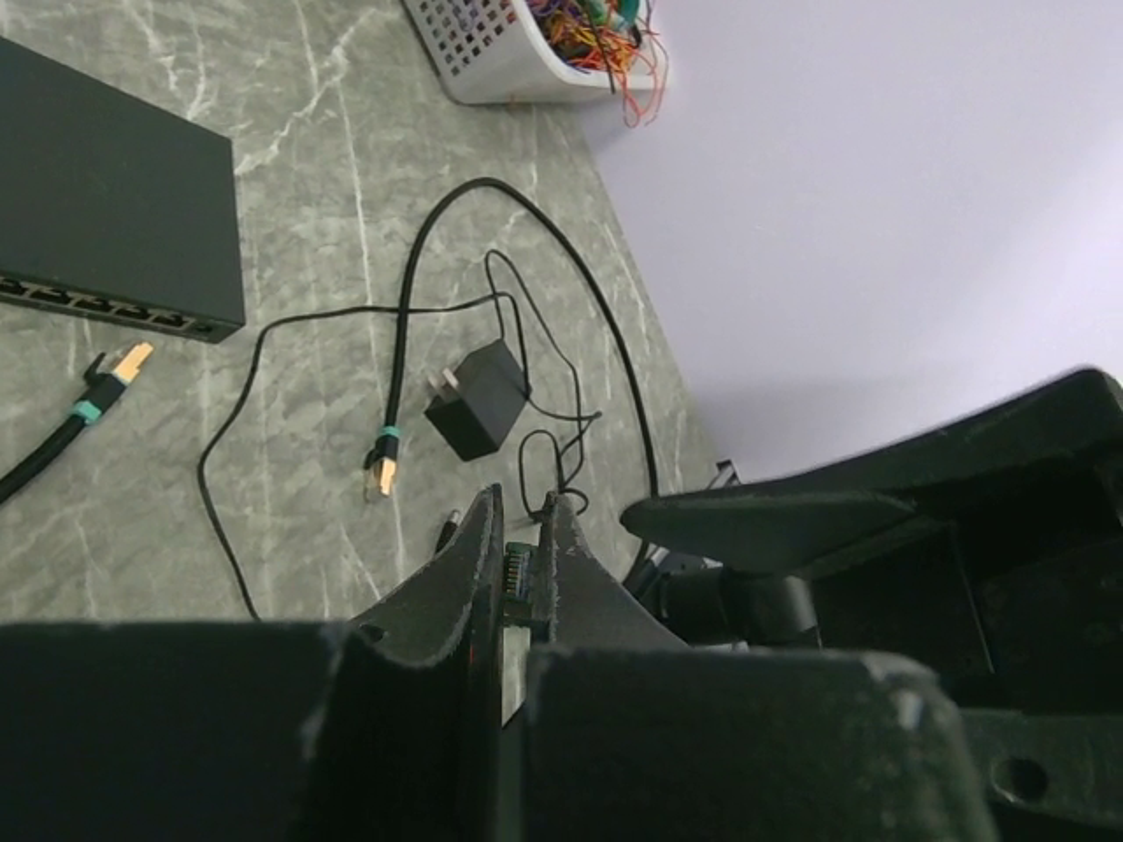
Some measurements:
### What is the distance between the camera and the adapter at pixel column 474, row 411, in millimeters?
around 416 mm

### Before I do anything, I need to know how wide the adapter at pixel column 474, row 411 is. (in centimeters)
around 5 cm

